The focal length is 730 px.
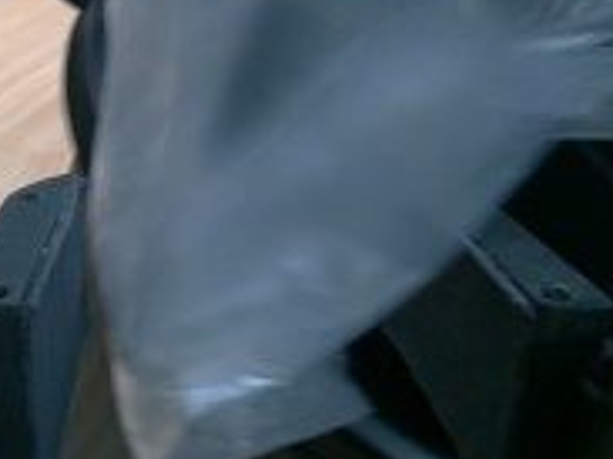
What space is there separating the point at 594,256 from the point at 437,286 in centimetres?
25.6

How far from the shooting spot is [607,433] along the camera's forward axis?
0.253 feet

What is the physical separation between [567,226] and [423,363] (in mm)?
261

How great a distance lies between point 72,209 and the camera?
0.090 metres

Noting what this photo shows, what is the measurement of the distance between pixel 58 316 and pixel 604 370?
59 mm

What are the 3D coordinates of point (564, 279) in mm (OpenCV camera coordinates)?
(26, 5, 83)

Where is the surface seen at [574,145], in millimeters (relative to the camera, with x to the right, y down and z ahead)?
(113, -37, 337)

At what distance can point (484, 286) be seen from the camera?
0.086 metres

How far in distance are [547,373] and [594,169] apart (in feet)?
0.897

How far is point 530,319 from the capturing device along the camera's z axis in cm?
7.8

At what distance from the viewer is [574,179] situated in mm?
338

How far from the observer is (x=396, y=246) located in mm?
96

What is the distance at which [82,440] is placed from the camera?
23.6cm

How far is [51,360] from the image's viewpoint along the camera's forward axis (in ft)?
0.258

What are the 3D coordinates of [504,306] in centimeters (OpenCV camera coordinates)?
(2.0, 0.8, 8.2)

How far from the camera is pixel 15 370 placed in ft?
0.230
